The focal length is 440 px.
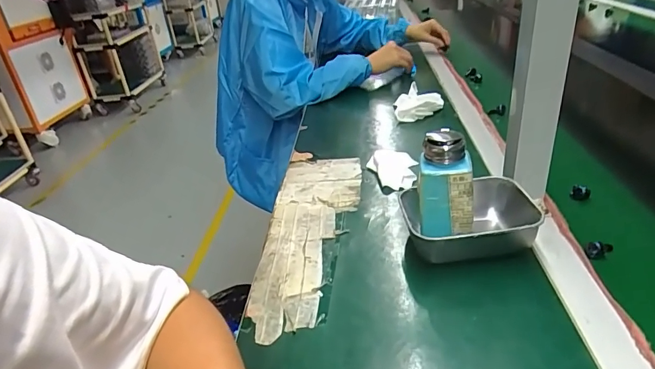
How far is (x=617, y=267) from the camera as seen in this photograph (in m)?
0.525

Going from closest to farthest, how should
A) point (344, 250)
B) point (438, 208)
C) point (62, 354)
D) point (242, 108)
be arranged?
point (62, 354)
point (438, 208)
point (344, 250)
point (242, 108)

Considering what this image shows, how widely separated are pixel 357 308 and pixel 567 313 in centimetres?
18.8

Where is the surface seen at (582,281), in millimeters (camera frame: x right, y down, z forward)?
(243, 92, 416)

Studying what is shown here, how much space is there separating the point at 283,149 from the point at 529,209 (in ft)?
2.350

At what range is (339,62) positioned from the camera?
100.7cm

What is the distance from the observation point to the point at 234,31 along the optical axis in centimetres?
103.1

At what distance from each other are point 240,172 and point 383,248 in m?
0.744

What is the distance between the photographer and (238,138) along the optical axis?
1.162m

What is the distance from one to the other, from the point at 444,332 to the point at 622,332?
0.142 metres

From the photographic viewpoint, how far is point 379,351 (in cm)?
37.3

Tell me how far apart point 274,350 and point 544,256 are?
293 mm

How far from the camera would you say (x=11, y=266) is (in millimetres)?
244

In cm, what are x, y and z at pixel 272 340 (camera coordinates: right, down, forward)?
(-5.0, 14.3, 40.0)

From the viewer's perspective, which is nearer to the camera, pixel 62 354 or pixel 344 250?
pixel 62 354

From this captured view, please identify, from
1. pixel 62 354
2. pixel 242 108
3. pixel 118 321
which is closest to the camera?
pixel 62 354

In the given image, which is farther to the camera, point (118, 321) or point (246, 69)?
point (246, 69)

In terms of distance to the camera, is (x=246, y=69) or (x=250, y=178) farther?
(x=250, y=178)

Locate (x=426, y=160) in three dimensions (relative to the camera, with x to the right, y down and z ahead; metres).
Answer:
(0.099, -0.024, 0.440)

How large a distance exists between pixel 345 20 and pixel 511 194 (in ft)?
3.264

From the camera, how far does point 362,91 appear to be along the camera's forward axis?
1.015 m

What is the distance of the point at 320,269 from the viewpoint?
47.4 centimetres

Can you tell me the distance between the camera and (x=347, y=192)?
61.6 cm
